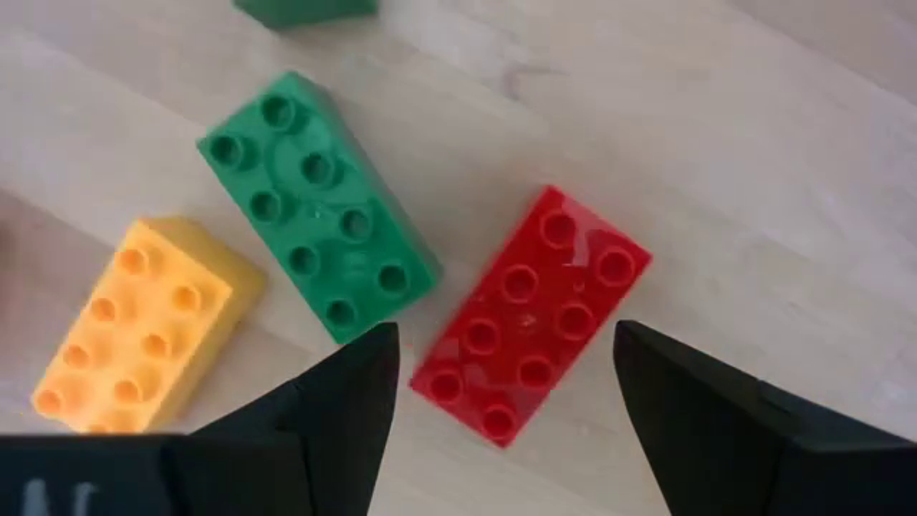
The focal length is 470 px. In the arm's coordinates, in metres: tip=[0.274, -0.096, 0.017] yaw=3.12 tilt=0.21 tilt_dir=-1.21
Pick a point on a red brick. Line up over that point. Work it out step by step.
Red brick: pixel (533, 314)
Going straight down, the gripper lands at: (506, 333)
Offset right in the picture ≈ 0.007 m
Offset up in the picture ≈ 0.005 m
Picture right, in the arm's axes = (cos(yaw), sin(yaw)) = (cos(3.12), sin(3.12)) = (-1.000, 0.022)
Picture up, in the arm's axes = (-sin(yaw), cos(yaw)) = (-0.022, -1.000)
Move = offset right · picture right + offset up · picture up = 0.007 · (-1.000, 0.022) + 0.005 · (-0.022, -1.000) = (-0.007, -0.005) m
Target = tip + move = (0.274, -0.096) + (-0.007, -0.005) = (0.267, -0.101) m
Length of the move = √((-0.007)² + (-0.005)²) = 0.009 m
Lined up before the move (within 0.02 m)? 0.009 < 0.02, so yes
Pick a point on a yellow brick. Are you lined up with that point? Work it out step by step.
Yellow brick: pixel (142, 324)
Going straight down, the gripper lands at: (506, 333)
Offset right in the picture ≈ -0.093 m
Offset up in the picture ≈ 0.000 m
Picture right, in the arm's axes = (cos(yaw), sin(yaw)) = (cos(3.12), sin(3.12)) = (-1.000, 0.022)
Picture up, in the arm's axes = (-sin(yaw), cos(yaw)) = (-0.022, -1.000)
Move = offset right · picture right + offset up · picture up = -0.093 · (-1.000, 0.022) + 0.000 · (-0.022, -1.000) = (0.093, -0.002) m
Target = tip + move = (0.274, -0.096) + (0.093, -0.002) = (0.367, -0.098) m
Length of the move = √(0.093² + (-0.002)²) = 0.093 m
Lined up (within 0.02 m)? 0.093 ≥ 0.02, so no
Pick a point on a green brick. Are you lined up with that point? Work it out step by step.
Green brick: pixel (317, 205)
Going straight down, the gripper lands at: (506, 333)
Offset right in the picture ≈ -0.046 m
Offset up in the picture ≈ 0.031 m
Picture right, in the arm's axes = (cos(yaw), sin(yaw)) = (cos(3.12), sin(3.12)) = (-1.000, 0.022)
Picture up, in the arm's axes = (-sin(yaw), cos(yaw)) = (-0.022, -1.000)
Move = offset right · picture right + offset up · picture up = -0.046 · (-1.000, 0.022) + 0.031 · (-0.022, -1.000) = (0.045, -0.032) m
Target = tip + move = (0.274, -0.096) + (0.045, -0.032) = (0.319, -0.128) m
Length of the move = √(0.045² + (-0.032)²) = 0.055 m
Lined up (within 0.02 m)? 0.055 ≥ 0.02, so no
